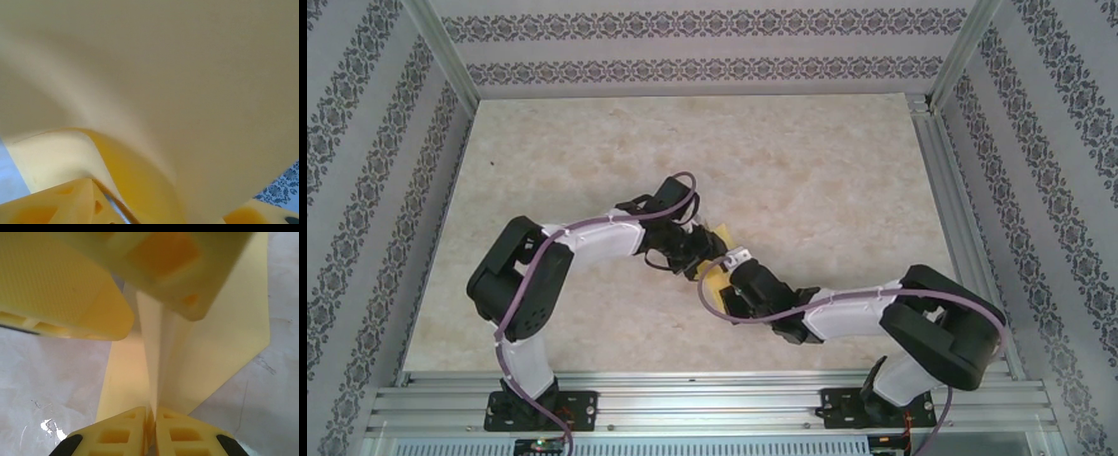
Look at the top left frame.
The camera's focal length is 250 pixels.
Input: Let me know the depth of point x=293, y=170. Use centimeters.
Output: Roughly 60.7 cm.
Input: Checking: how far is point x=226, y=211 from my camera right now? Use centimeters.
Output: Roughly 7.1 cm.
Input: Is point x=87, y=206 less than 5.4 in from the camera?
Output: Yes.
